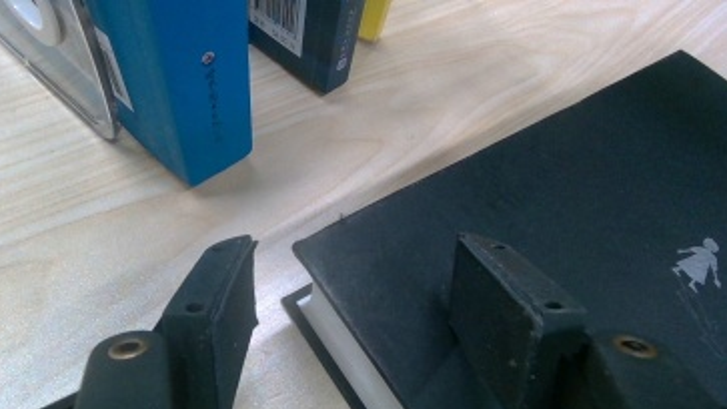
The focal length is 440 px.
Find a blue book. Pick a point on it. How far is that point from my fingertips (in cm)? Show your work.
Where the fingertips would meet: at (349, 269), depth ≈ 11.4 cm
Blue book: at (173, 43), depth ≈ 11.0 cm
Ahead = object depth - fingertip depth = 11.0 - 11.4 = -0.4 cm
Right of the fingertips ≈ -4.5 cm
Down from the fingertips ≈ -5.8 cm
Total distance = √(ahead² + right² + down²) = √((-0.4)² + (-4.5)² + (-5.8)²) = 7.4 cm
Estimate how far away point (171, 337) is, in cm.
7.1
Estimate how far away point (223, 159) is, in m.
0.161
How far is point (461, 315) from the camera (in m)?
0.099
